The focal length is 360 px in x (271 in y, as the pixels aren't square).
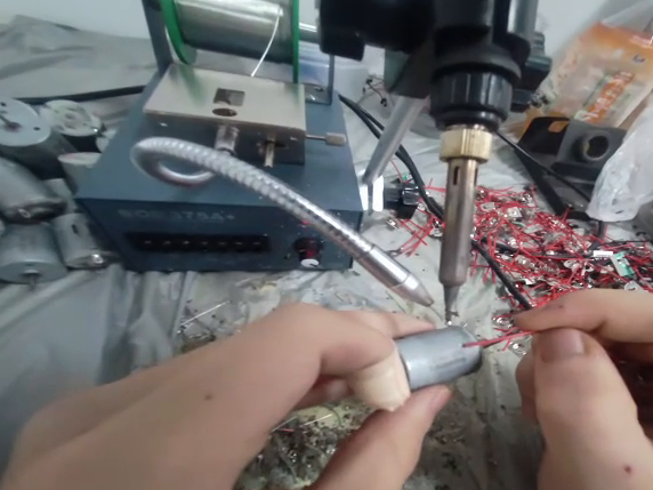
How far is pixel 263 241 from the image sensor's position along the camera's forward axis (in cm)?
20.2

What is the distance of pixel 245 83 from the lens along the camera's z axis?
0.24m

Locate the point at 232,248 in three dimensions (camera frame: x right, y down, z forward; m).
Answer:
(-0.045, 0.003, 0.207)

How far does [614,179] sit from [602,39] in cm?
20.0

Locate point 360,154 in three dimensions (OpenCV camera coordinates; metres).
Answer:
(0.034, -0.108, 0.353)

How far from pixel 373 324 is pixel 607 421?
0.239 feet

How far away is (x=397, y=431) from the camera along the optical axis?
90 millimetres

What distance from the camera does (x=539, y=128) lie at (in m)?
0.38

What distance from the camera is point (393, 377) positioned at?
3.51 inches

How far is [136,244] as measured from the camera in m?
0.20

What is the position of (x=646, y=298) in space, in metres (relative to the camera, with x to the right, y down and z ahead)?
(0.086, 0.018, 0.078)

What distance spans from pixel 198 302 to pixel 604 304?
0.19m

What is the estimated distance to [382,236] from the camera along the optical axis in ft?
0.86

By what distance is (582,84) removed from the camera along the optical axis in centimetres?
35.3

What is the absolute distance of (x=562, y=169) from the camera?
0.33 m
